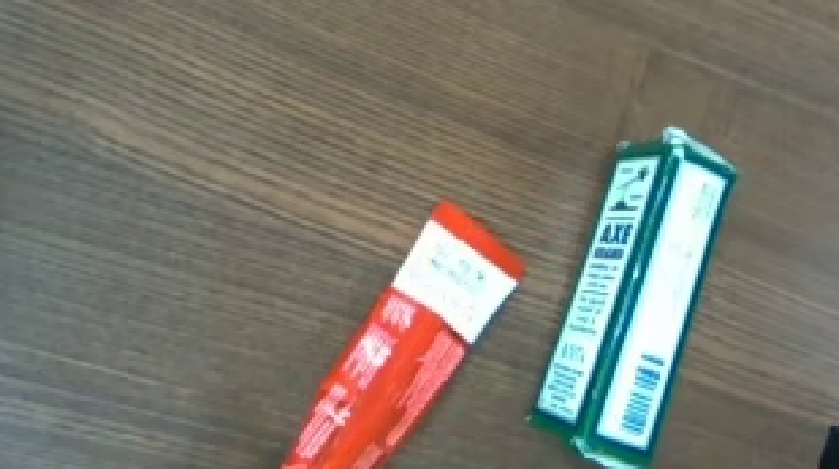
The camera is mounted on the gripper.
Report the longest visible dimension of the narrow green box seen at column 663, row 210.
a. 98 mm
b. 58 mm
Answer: a.
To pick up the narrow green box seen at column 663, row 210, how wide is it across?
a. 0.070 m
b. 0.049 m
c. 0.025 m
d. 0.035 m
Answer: d.
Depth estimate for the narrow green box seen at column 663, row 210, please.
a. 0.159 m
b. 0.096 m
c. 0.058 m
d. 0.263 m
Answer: d.
